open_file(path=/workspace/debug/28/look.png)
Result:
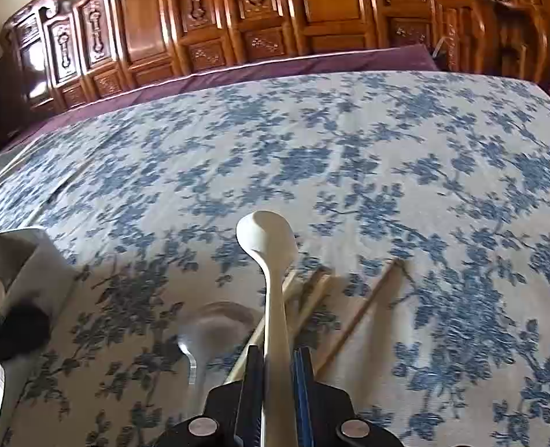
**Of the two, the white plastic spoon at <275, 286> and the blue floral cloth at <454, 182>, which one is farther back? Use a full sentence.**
For the white plastic spoon at <275, 286> versus the blue floral cloth at <454, 182>, the deeper object is the blue floral cloth.

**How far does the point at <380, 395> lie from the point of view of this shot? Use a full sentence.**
The camera sees the point at <380, 395> at a depth of 0.156 m.

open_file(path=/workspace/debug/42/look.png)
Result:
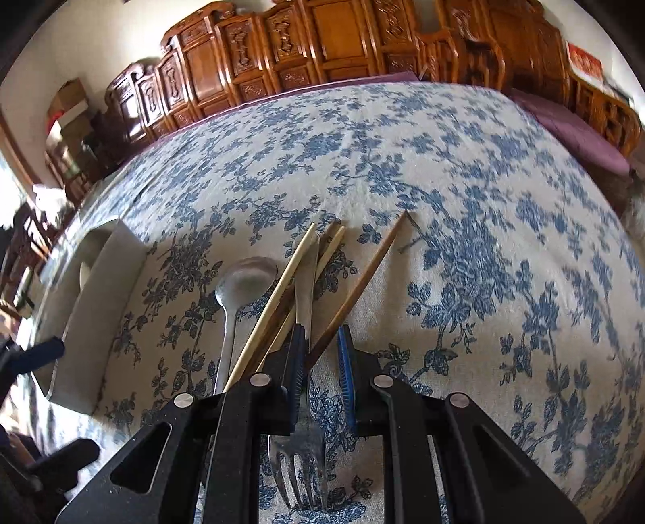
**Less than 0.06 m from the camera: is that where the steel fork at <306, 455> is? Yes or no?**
no

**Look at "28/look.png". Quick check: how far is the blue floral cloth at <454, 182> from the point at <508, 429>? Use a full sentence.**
Going straight from the blue floral cloth at <454, 182> to the point at <508, 429> covers 0.203 m.

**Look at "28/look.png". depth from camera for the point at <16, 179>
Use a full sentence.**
The estimated depth of the point at <16, 179> from the camera is 0.545 m.

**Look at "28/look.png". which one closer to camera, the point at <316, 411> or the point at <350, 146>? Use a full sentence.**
From the camera's viewpoint, the closer of the point at <316, 411> and the point at <350, 146> is the point at <316, 411>.

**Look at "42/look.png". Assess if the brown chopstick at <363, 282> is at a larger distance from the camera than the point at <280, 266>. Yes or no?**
no

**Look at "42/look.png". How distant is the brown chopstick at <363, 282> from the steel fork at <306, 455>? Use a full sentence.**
Going straight from the steel fork at <306, 455> to the brown chopstick at <363, 282> covers 0.103 m.

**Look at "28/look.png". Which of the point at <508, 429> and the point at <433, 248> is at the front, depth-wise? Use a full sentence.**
Of the point at <508, 429> and the point at <433, 248>, the lower depth value goes to the point at <508, 429>.

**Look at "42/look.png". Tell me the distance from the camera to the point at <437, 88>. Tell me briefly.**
The point at <437, 88> is at a depth of 0.338 m.

